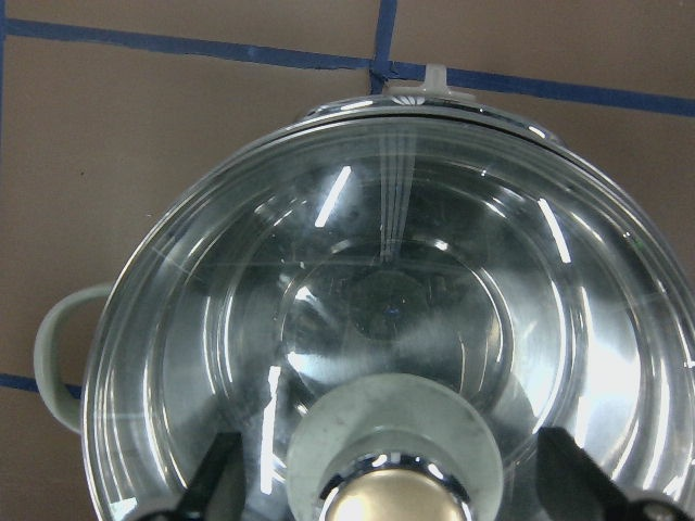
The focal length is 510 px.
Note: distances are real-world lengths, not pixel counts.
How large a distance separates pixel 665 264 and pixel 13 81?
1.220ft

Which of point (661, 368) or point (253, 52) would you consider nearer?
point (661, 368)

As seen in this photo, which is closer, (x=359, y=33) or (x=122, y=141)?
(x=359, y=33)

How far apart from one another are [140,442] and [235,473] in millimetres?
90

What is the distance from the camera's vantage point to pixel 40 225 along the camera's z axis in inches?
13.09

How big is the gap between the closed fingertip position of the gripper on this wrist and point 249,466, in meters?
0.10

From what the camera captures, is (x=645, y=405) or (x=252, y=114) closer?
(x=645, y=405)

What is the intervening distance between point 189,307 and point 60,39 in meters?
0.22

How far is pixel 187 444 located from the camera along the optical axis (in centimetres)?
22.0

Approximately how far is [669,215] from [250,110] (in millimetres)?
262

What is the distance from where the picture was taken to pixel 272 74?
0.31 meters

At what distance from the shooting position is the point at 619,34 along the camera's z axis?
28.9cm

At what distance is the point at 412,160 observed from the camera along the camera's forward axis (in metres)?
0.19

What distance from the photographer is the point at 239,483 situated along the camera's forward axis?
0.462 feet

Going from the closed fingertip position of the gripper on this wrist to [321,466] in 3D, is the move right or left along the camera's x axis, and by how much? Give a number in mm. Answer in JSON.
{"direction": "left", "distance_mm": 20}

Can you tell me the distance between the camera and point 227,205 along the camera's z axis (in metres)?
0.19

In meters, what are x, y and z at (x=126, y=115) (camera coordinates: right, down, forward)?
(-0.140, -0.091, 0.317)

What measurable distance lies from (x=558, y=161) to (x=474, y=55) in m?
0.15

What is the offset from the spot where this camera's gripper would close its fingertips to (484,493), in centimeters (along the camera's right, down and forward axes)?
(3.0, 1.4, -0.6)

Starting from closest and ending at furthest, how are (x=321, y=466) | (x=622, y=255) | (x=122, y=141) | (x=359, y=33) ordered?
(x=321, y=466)
(x=622, y=255)
(x=359, y=33)
(x=122, y=141)

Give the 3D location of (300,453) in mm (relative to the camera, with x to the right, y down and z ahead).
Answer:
(-15, 60, 158)

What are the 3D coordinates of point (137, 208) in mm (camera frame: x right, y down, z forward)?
(-137, -33, 326)

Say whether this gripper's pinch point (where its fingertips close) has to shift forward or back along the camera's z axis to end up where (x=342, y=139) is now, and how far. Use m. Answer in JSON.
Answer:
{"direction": "forward", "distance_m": 0.024}

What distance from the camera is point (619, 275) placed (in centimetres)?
19.4

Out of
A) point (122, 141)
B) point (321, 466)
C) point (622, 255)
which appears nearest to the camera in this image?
point (321, 466)

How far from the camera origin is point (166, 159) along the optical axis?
12.57 inches

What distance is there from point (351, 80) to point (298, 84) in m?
0.03
